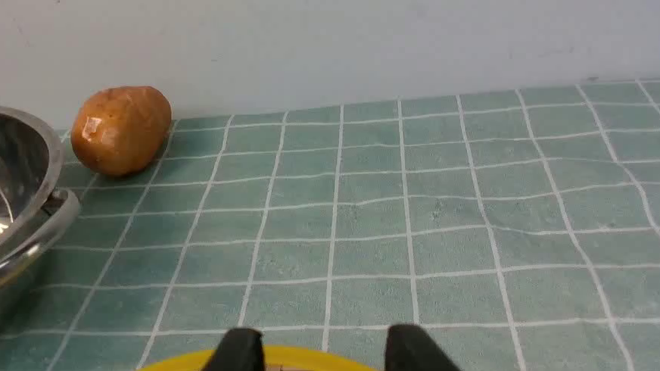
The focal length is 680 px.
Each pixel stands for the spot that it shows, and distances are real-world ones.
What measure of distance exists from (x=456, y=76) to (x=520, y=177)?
0.134 metres

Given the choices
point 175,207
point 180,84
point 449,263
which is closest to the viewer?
point 449,263

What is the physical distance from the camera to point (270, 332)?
36.5cm

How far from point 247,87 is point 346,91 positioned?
0.083 metres

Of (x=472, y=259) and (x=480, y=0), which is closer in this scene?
(x=472, y=259)

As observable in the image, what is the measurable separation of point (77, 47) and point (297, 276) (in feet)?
0.962

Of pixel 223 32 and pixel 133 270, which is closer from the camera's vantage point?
pixel 133 270

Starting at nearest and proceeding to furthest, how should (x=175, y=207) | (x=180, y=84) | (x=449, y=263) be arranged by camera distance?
1. (x=449, y=263)
2. (x=175, y=207)
3. (x=180, y=84)

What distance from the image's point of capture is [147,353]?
14.29 inches

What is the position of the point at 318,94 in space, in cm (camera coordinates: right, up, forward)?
(-1.0, 7.6, 57.4)

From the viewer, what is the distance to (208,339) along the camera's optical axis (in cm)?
36.6

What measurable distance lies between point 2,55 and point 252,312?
1.120 feet

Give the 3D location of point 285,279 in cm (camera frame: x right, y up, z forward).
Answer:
(-2.6, -5.5, 40.1)

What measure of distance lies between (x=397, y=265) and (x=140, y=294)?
0.153 metres

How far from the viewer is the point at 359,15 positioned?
0.532 meters

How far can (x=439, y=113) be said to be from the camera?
547 mm

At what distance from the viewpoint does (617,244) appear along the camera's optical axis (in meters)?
0.393

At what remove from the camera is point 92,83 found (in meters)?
0.575

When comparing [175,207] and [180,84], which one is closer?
[175,207]

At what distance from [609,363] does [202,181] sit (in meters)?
0.299

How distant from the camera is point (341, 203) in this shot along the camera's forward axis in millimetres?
459

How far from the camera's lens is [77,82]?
575 mm

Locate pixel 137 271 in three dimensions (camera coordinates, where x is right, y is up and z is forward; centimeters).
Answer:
(-12.0, -5.4, 42.4)
